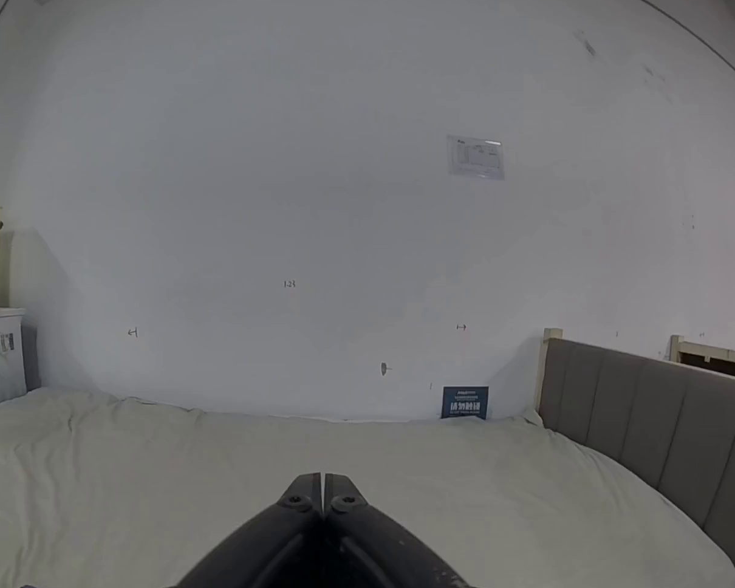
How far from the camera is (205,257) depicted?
116.5 centimetres

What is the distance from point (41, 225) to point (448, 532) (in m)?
1.967

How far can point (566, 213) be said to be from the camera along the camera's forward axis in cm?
124.6

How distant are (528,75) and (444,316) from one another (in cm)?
115.8

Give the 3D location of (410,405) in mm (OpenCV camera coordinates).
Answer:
(159, 396, 1188)

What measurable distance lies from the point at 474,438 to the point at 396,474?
344 mm

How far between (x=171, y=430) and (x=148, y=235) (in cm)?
76.4

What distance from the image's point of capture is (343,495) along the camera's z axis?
0.086m

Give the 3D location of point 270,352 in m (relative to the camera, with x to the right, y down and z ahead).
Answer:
(-0.342, 0.202, 1.167)

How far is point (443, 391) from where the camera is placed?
3.927 feet

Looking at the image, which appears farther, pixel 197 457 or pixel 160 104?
pixel 160 104

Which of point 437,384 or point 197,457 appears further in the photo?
point 437,384

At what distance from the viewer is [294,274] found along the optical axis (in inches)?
46.50

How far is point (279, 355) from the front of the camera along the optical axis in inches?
45.99

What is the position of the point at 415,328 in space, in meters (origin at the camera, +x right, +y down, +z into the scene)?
(0.170, 0.120, 1.199)

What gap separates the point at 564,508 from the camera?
21.15 inches

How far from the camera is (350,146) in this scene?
120.5 centimetres

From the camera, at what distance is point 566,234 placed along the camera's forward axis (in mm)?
1243

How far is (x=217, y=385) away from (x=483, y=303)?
1.016m

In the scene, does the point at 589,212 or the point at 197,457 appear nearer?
the point at 197,457

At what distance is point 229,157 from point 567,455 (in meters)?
1.475
